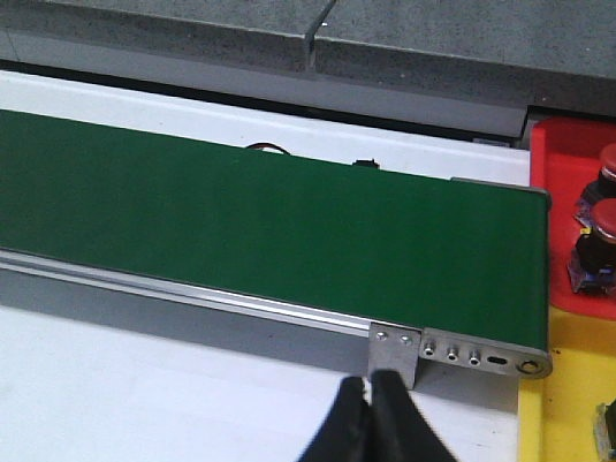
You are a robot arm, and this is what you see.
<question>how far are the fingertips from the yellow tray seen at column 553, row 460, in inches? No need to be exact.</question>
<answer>12 in</answer>
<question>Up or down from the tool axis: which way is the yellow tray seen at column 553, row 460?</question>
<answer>down</answer>
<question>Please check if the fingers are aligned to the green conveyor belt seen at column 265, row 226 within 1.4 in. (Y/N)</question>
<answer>N</answer>
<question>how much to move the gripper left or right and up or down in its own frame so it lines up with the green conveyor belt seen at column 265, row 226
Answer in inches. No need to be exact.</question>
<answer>3 in left / 2 in down</answer>
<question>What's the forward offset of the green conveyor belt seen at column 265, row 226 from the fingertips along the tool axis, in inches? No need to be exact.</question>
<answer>12 in</answer>
